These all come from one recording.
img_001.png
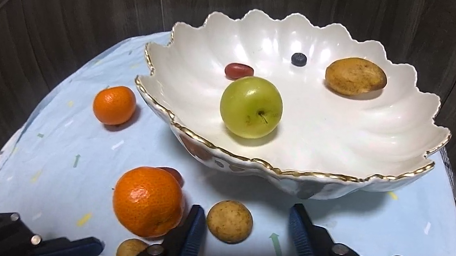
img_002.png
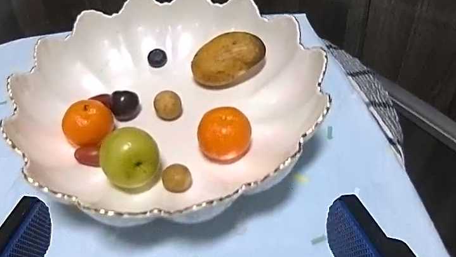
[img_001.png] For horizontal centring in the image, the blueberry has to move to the left.
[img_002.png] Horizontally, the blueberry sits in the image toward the left.
